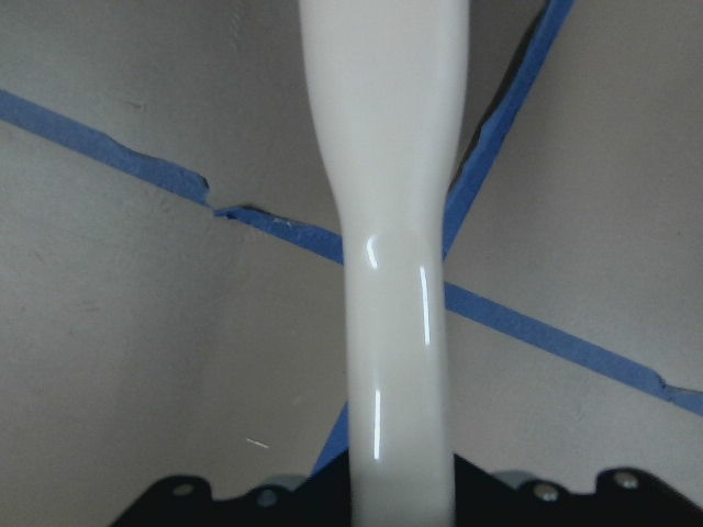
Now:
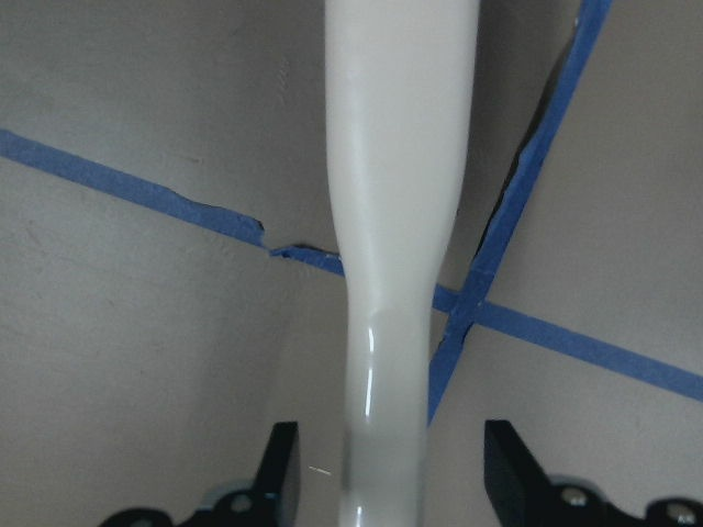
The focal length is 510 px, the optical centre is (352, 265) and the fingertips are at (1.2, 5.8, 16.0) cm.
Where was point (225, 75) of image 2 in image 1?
[173, 13]
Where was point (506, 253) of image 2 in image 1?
[461, 229]
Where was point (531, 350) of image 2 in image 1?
[478, 331]
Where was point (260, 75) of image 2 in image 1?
[212, 17]
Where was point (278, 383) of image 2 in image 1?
[218, 353]
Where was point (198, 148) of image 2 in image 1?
[140, 92]
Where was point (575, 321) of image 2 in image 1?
[525, 303]
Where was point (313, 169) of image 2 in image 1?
[265, 125]
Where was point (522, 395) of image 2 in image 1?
[467, 377]
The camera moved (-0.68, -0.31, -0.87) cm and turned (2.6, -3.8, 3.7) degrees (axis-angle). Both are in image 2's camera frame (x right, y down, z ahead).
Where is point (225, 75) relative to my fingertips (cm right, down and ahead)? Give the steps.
Match in image 1: (173, 13)
Lens distortion: small
Without the rotation = (173, 13) rotated by (-2.6, 3.8, -3.7) degrees = (199, 57)
Parallax in x = 199 - 225 = -26 px
Pixels from centre = 199 - 352 = -153 px
Depth = (focal length * move right - pixels from centre * move ahead) / parallax = (510 * (-0.68) - (-153) * (-0.87)) / (-26) = (-346.8 - 133.11) / (-26) = -479.91 / (-26) = 18.5 cm
Right of the camera = (x - centre x) * depth / focal length = (225 - 352) * 18.5 / 510 = -4.6 cm
Down from the camera = (y - centre y) * depth / focal length = (75 - 265) * 18.5 / 510 = -6.9 cm
Offset = (right, down, depth) - fingertips = (-4.6, -6.9, 18.5) - (1.2, 5.8, 16.0) = (-5.8, -12.7, 2.5) cm
Between the fingers? no
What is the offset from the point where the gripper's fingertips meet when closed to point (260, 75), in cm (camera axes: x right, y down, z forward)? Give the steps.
Match in image 1: (212, 17)
Lens distortion: small
Without the rotation = (212, 17) rotated by (-2.6, 3.8, -3.7) degrees = (236, 57)
Parallax in x = 236 - 260 = -24 px
Pixels from centre = 236 - 352 = -116 px
Depth = (focal length * move right - pixels from centre * move ahead) / parallax = (510 * (-0.68) - (-116) * (-0.87)) / (-24) = (-346.8 - 100.92) / (-24) = -447.72 / (-24) = 18.7 cm
Right of the camera = (x - centre x) * depth / focal length = (260 - 352) * 18.7 / 510 = -3.4 cm
Down from the camera = (y - centre y) * depth / focal length = (75 - 265) * 18.7 / 510 = -7.0 cm
Offset = (right, down, depth) - fingertips = (-3.4, -7.0, 18.7) - (1.2, 5.8, 16.0) = (-4.6, -12.8, 2.7) cm
Between the fingers? no
